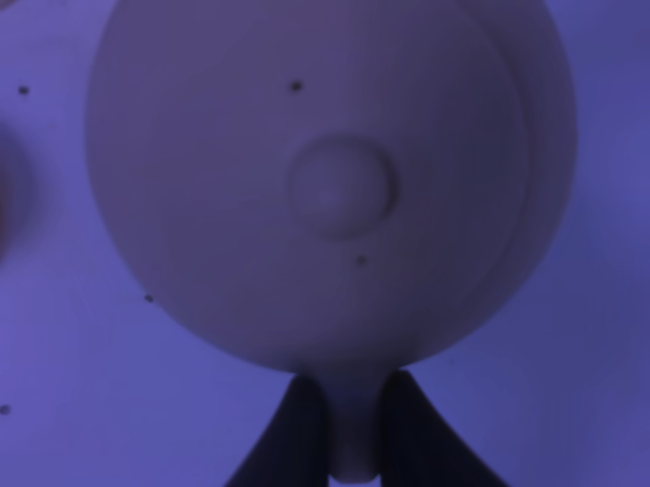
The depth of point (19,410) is 220 mm.
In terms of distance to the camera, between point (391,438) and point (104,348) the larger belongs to point (104,348).
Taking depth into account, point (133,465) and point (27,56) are 150 mm apart.
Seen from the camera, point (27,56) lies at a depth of 207 mm.
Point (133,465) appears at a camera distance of 233 mm.
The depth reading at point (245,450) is 244 mm.
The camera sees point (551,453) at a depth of 253 mm.
